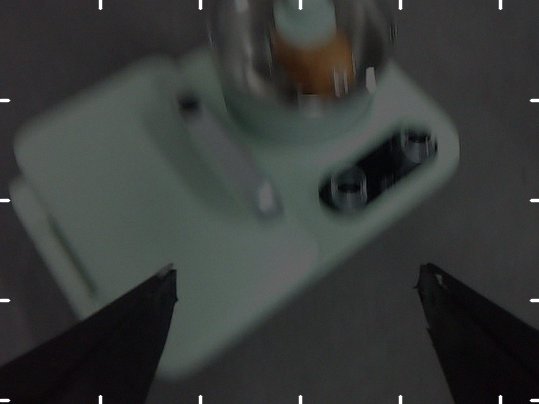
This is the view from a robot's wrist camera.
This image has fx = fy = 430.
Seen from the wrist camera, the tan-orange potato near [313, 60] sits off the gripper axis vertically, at 35 mm up.
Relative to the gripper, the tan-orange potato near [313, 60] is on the right.
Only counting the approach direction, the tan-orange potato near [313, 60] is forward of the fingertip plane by 259 mm.
